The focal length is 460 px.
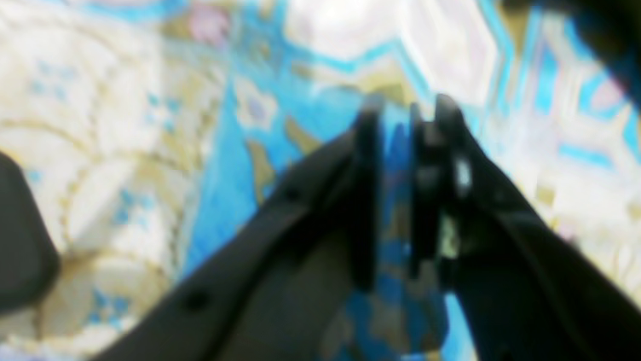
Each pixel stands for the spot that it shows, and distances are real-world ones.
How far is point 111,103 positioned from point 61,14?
27 mm

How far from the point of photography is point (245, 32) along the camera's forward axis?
0.136 metres

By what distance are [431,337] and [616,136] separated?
0.288 ft

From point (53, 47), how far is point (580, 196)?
0.160 m

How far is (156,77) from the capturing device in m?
0.138

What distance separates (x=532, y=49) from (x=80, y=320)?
6.02 inches

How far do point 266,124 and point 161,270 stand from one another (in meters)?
0.051

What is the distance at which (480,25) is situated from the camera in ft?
0.438

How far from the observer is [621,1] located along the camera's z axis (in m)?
0.126

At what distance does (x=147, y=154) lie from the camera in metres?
0.139

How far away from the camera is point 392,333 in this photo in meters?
0.144

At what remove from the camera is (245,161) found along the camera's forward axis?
0.456 ft

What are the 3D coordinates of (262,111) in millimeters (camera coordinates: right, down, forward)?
(-16, -20, 138)

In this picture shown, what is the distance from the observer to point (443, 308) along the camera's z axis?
0.466 ft

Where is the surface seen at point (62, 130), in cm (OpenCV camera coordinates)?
(-6.8, -1.4, 14.0)

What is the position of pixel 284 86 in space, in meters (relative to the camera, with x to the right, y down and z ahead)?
(-0.010, -0.027, 0.137)

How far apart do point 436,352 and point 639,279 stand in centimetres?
7.3

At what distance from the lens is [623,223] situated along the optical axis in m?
0.138
